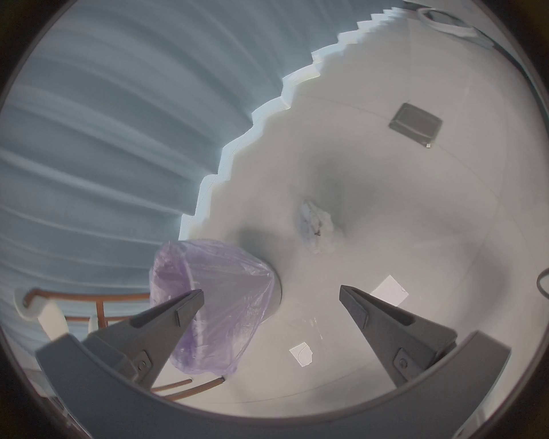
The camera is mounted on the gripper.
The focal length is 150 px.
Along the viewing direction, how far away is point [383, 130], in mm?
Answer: 275 mm
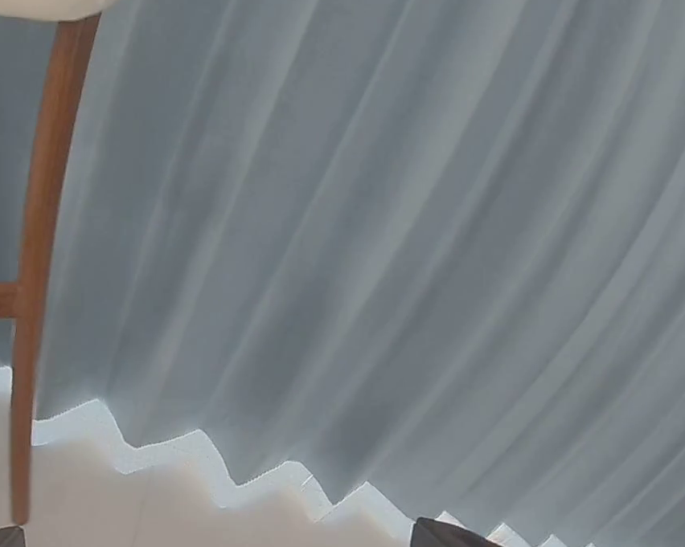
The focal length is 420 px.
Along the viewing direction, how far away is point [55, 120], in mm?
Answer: 241 mm
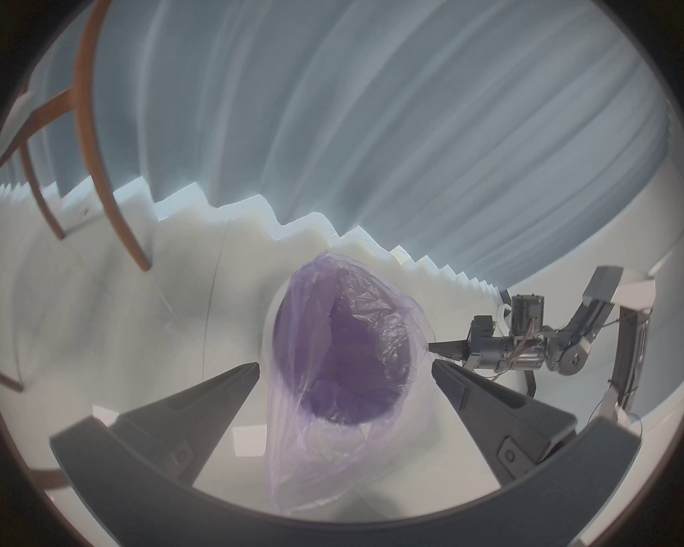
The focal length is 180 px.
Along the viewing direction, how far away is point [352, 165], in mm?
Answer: 479 mm
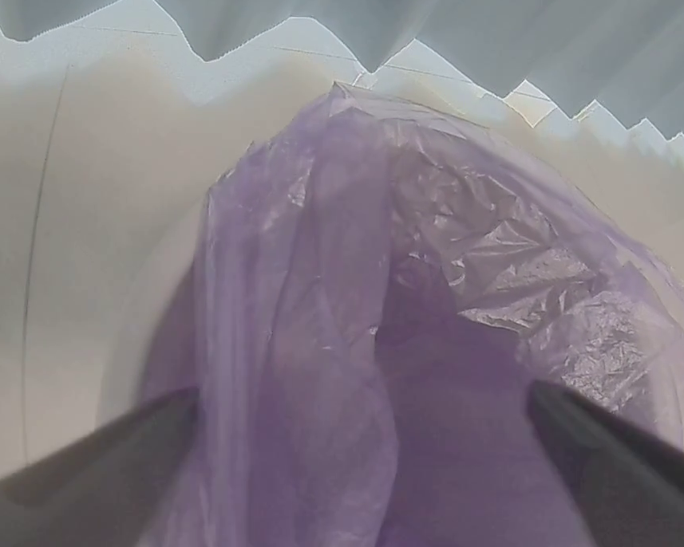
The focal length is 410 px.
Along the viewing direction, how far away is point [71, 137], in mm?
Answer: 336 mm
